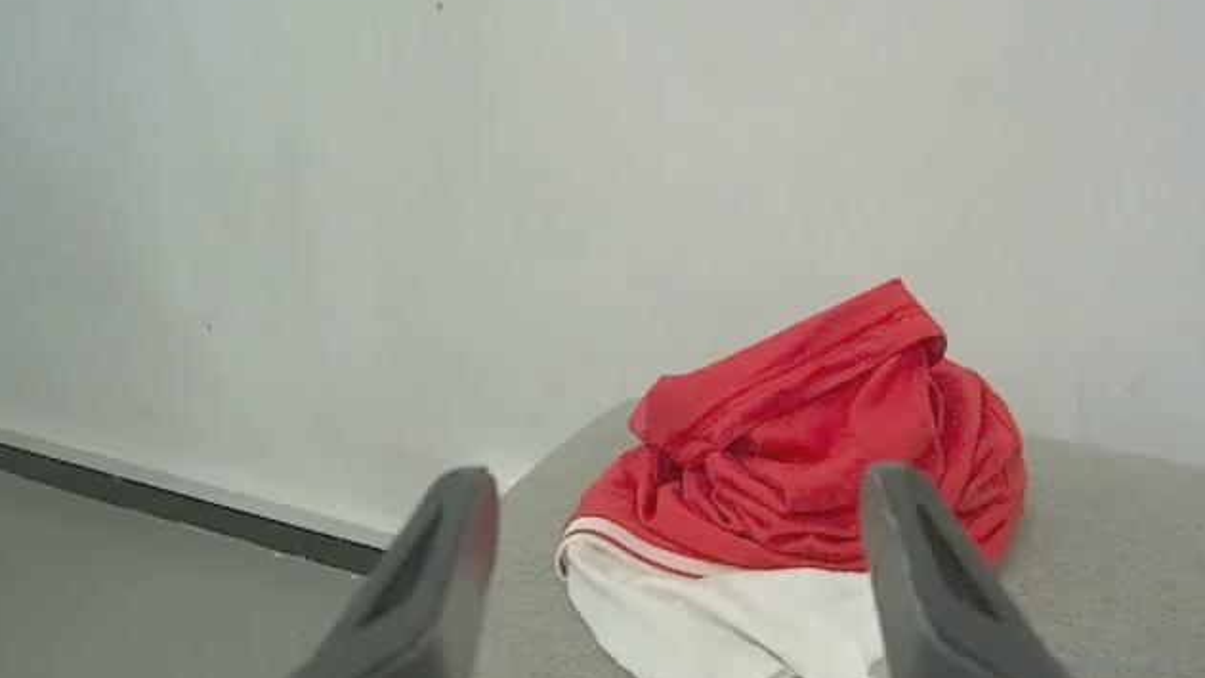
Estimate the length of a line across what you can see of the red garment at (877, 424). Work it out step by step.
Physical size ≈ 16.0 cm
Edge pixels: (640, 438), (1011, 417)
Apparent size = √((1011 - 640)² + (438 - 417)²) = 372 px
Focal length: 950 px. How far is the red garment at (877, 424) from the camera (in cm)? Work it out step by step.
Depth = focal length × physical size / apparent size = 950 × 16.0 / 372 = 40.9 cm
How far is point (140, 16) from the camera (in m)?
0.84
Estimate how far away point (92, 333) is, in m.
1.04
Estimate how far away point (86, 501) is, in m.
1.17
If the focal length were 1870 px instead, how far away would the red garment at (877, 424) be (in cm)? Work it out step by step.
Depth = focal length × physical size / apparent size = 1870 × 16.0 / 372 = 80.4 cm
